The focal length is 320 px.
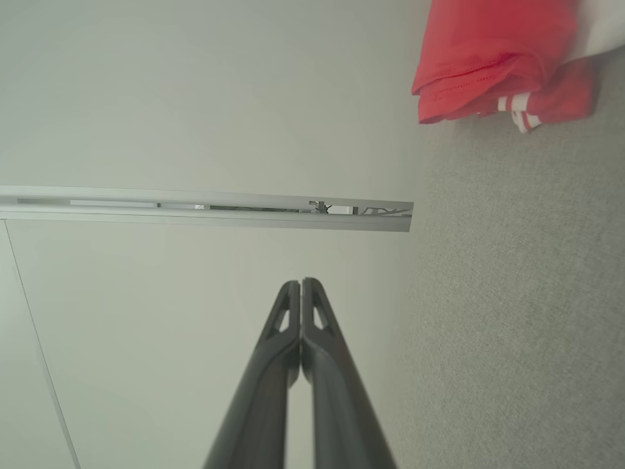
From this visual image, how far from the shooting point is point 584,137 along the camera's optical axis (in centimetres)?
17.1

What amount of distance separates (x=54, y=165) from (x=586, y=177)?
93.1 centimetres

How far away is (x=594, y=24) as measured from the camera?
170 mm

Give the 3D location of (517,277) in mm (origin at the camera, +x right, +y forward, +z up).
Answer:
(132, 208, -28)

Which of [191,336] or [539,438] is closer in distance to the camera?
[539,438]

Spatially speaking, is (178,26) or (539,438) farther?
(178,26)

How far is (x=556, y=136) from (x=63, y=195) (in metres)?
0.884

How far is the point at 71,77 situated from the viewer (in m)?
0.672

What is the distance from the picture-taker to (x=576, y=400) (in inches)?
6.10

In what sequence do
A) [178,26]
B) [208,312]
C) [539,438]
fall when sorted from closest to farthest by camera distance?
[539,438], [178,26], [208,312]

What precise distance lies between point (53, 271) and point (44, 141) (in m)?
0.311

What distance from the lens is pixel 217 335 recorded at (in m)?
0.814

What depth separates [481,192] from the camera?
0.853ft

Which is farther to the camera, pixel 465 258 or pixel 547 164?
pixel 465 258

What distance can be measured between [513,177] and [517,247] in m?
0.049

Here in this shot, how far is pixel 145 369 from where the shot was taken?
825 millimetres

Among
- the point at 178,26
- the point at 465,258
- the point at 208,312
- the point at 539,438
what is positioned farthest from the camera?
the point at 208,312

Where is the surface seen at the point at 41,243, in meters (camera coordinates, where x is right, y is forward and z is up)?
(-0.660, 0.741, -0.022)

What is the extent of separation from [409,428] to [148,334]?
0.710 meters

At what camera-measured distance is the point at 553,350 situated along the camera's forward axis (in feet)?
0.569

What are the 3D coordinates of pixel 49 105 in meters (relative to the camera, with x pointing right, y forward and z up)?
(-0.576, 0.687, 0.283)

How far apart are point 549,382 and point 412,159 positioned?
23.89 inches

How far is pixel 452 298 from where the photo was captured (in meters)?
0.282
